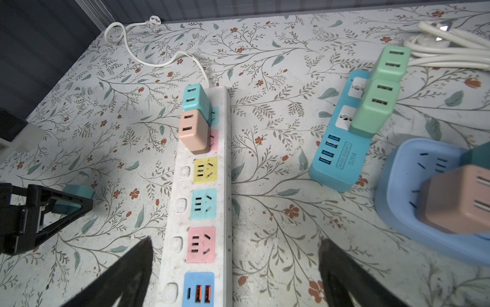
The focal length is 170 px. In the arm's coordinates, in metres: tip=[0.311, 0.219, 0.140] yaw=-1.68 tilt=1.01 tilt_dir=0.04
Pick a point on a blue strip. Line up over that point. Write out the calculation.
Blue strip: at (342, 159)
Where the gripper would land: (259, 252)
Gap right in the picture ≈ 0.105 m
Gap up in the picture ≈ 0.085 m
Picture right, in the arm's axes = (cos(yaw), sin(yaw)) = (cos(-1.68), sin(-1.68)) = (-0.109, -0.994)
Picture up, in the arm's axes = (-sin(yaw), cos(yaw)) = (0.994, -0.109)
Move = gap right · picture right + gap up · picture up = 0.105 · (-0.109, -0.994) + 0.085 · (0.994, -0.109) = (0.073, -0.114) m
New position = tip + move = (0.311, 0.219) + (0.073, -0.114) = (0.384, 0.105) m
Length of the move = √(0.073² + (-0.114)²) = 0.135 m
Lined up before the move (within 0.02 m)? 0.135 ≥ 0.02, so no
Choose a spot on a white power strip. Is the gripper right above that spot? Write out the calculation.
White power strip: at (183, 212)
Where the gripper would land: (259, 252)
Gap right in the picture ≈ -0.088 m
Gap up in the picture ≈ 0.041 m
Picture right, in the arm's axes = (cos(yaw), sin(yaw)) = (cos(-1.68), sin(-1.68)) = (-0.109, -0.994)
Picture up, in the arm's axes = (-sin(yaw), cos(yaw)) = (0.994, -0.109)
Move = gap right · picture right + gap up · picture up = -0.088 · (-0.109, -0.994) + 0.041 · (0.994, -0.109) = (0.050, 0.083) m
New position = tip + move = (0.311, 0.219) + (0.050, 0.083) = (0.361, 0.302) m
Length of the move = √(0.050² + 0.083²) = 0.097 m
Lined up (within 0.02 m)? 0.097 ≥ 0.02, so no
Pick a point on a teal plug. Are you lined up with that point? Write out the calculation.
Teal plug: at (193, 97)
Where the gripper would land: (259, 252)
Gap right in the picture ≈ -0.067 m
Gap up in the picture ≈ 0.170 m
Picture right, in the arm's axes = (cos(yaw), sin(yaw)) = (cos(-1.68), sin(-1.68)) = (-0.109, -0.994)
Picture up, in the arm's axes = (-sin(yaw), cos(yaw)) = (0.994, -0.109)
Move = gap right · picture right + gap up · picture up = -0.067 · (-0.109, -0.994) + 0.170 · (0.994, -0.109) = (0.176, 0.048) m
New position = tip + move = (0.311, 0.219) + (0.176, 0.048) = (0.487, 0.267) m
Length of the move = √(0.176² + 0.048²) = 0.182 m
Lined up (within 0.02 m)? 0.182 ≥ 0.02, so no
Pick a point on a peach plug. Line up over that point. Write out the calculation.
Peach plug: at (191, 130)
Where the gripper would land: (259, 252)
Gap right in the picture ≈ -0.064 m
Gap up in the picture ≈ 0.120 m
Picture right, in the arm's axes = (cos(yaw), sin(yaw)) = (cos(-1.68), sin(-1.68)) = (-0.109, -0.994)
Picture up, in the arm's axes = (-sin(yaw), cos(yaw)) = (0.994, -0.109)
Move = gap right · picture right + gap up · picture up = -0.064 · (-0.109, -0.994) + 0.120 · (0.994, -0.109) = (0.126, 0.051) m
New position = tip + move = (0.311, 0.219) + (0.126, 0.051) = (0.437, 0.270) m
Length of the move = √(0.126² + 0.051²) = 0.136 m
Lined up before the move (within 0.02 m)? 0.136 ≥ 0.02, so no
